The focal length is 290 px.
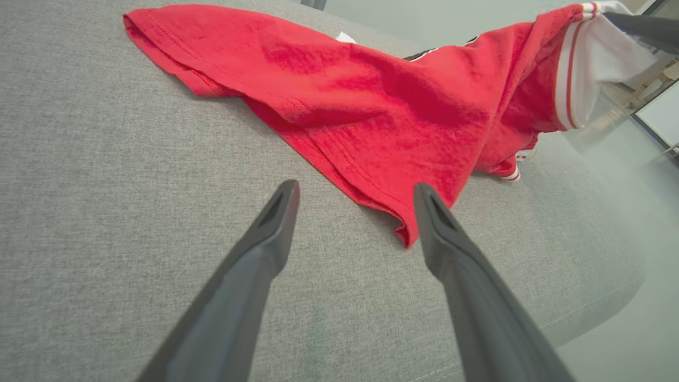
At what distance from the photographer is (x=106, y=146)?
158mm

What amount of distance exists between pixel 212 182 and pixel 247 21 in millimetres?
151

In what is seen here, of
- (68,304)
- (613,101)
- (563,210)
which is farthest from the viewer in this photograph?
(613,101)

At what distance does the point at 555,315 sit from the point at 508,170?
148 millimetres

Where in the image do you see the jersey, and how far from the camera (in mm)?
(379, 104), 222 mm

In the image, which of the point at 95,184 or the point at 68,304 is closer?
the point at 68,304

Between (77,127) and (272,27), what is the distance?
6.34 inches

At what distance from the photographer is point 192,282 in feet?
0.482

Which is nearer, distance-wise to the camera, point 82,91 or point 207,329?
point 207,329

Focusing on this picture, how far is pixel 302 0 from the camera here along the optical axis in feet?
2.135

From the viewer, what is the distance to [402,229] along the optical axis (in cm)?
21.5

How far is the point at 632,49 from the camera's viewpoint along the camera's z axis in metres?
0.217

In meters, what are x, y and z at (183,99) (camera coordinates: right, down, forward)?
(-0.108, -0.063, 0.193)

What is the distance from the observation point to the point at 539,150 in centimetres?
42.0

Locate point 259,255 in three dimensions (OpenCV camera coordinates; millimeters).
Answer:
(-22, 17, 78)

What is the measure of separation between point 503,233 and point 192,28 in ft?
1.076

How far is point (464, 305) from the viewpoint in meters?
0.065

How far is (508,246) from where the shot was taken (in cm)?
26.5
